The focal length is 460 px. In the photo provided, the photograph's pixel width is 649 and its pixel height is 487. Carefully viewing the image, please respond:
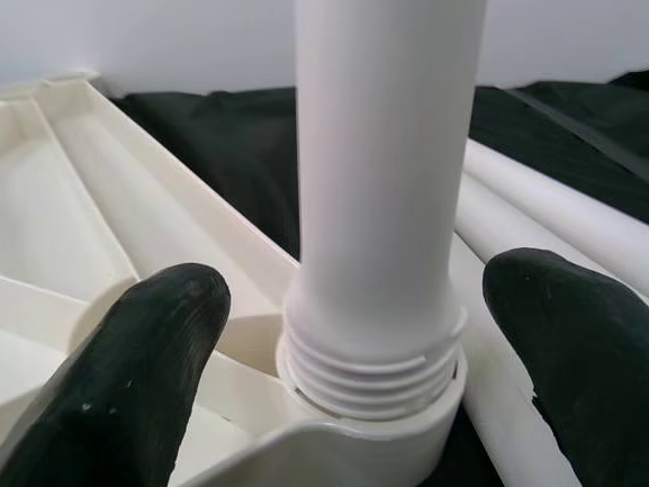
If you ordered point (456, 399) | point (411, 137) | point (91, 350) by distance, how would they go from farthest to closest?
point (456, 399)
point (411, 137)
point (91, 350)

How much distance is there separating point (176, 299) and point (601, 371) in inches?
2.63

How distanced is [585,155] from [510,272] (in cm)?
33.8

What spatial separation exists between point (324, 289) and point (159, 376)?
0.05 metres

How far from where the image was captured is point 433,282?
0.10m

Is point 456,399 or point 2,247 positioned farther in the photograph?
point 2,247

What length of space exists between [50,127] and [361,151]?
39.6cm

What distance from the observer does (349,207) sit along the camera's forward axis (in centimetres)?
9.3

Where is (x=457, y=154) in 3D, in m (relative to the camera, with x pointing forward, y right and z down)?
(0.093, 0.027, -0.018)

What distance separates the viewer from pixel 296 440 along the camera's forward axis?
11.5 cm

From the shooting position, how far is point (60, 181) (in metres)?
0.28

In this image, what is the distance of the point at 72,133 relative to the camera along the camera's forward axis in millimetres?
372

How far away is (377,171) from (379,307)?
0.03 meters

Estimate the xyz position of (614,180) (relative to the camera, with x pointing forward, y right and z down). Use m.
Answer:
(0.328, 0.210, -0.046)

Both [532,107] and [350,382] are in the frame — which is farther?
[532,107]

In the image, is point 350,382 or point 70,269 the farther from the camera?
point 70,269

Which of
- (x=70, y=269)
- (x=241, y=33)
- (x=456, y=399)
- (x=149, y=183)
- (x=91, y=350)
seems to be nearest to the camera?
(x=91, y=350)

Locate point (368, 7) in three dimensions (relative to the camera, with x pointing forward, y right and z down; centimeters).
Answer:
(7.5, 0.7, -4.0)

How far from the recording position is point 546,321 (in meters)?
0.08

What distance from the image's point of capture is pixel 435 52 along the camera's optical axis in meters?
0.08

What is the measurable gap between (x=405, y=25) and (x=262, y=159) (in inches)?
10.35

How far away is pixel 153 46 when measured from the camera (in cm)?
42.5

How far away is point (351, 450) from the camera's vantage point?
11.5 centimetres
